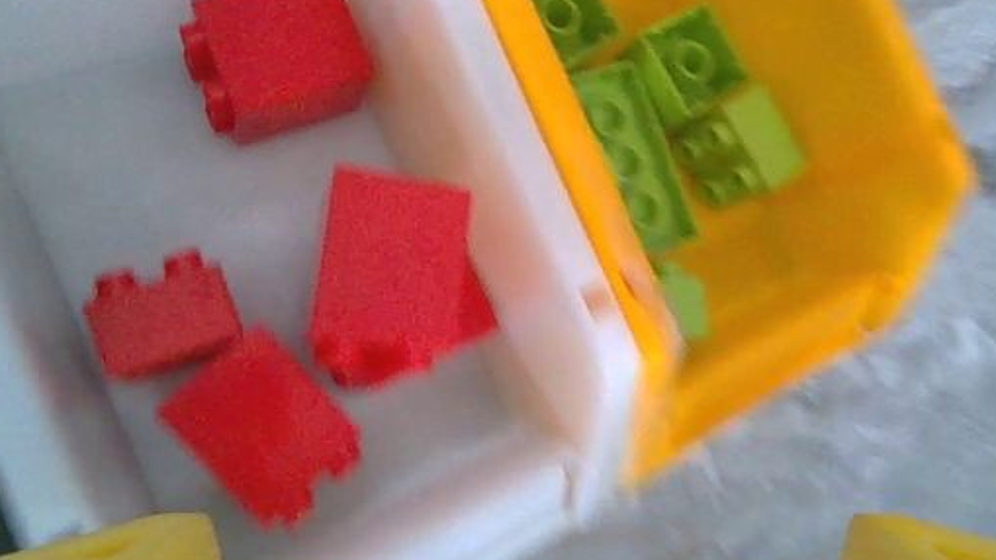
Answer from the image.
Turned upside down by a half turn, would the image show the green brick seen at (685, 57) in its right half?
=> No.
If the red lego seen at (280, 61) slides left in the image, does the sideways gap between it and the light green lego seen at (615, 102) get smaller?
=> No.
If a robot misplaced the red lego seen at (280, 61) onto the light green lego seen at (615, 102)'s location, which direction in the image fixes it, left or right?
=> Left.
